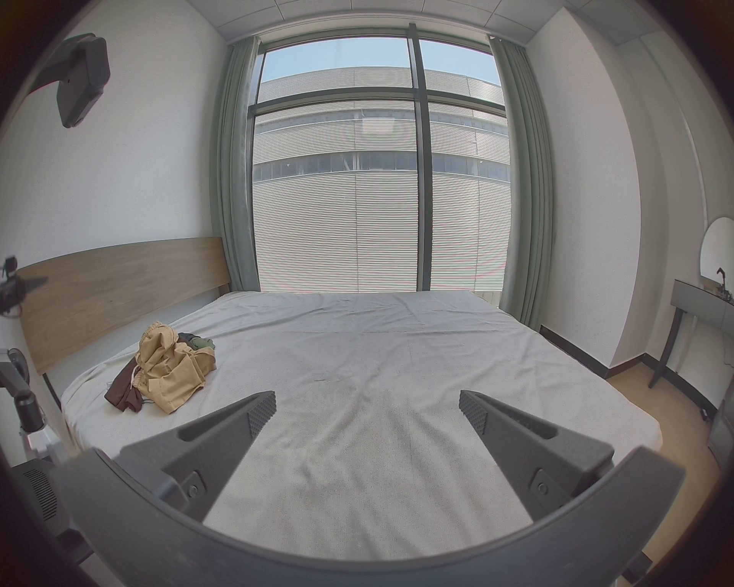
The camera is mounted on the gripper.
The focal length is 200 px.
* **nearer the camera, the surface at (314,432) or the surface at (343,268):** The surface at (314,432)
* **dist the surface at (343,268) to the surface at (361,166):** 0.83 meters
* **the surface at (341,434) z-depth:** 0.36 meters
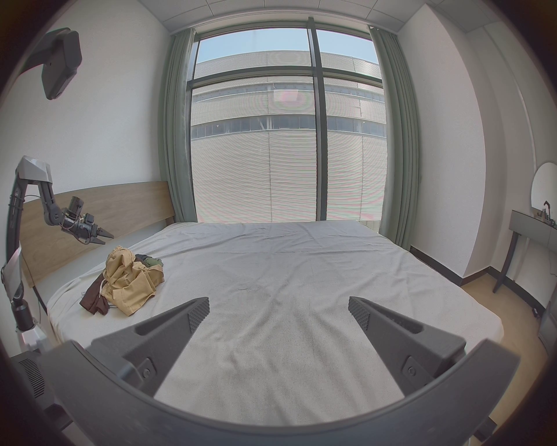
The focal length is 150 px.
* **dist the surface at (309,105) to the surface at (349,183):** 0.95 meters
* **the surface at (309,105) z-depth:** 1.34 meters
